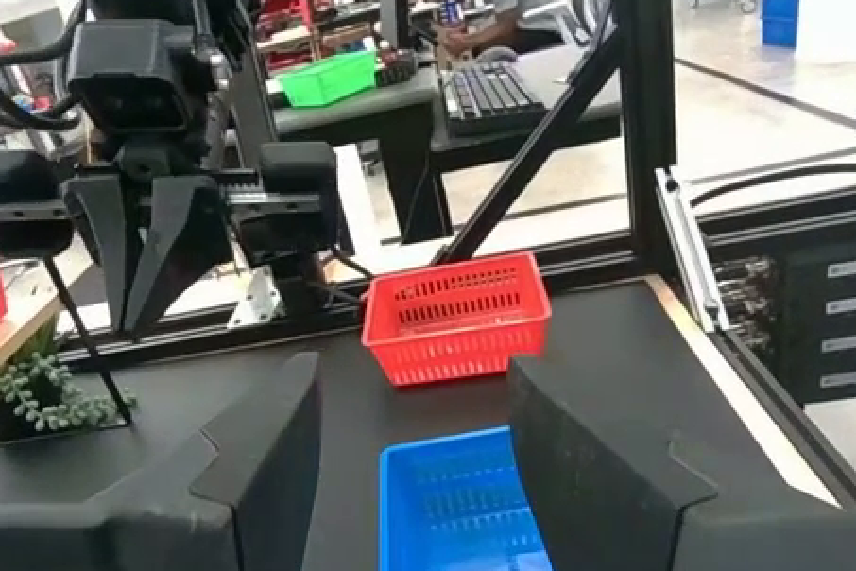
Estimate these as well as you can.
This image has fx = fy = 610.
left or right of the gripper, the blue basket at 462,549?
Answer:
right
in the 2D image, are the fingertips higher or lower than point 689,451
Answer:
higher
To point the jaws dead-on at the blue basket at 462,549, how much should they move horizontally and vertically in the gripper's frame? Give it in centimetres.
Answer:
right: 5.1; down: 23.1
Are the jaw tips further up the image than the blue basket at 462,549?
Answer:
yes
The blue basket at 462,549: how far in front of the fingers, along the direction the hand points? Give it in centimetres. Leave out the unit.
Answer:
19.7
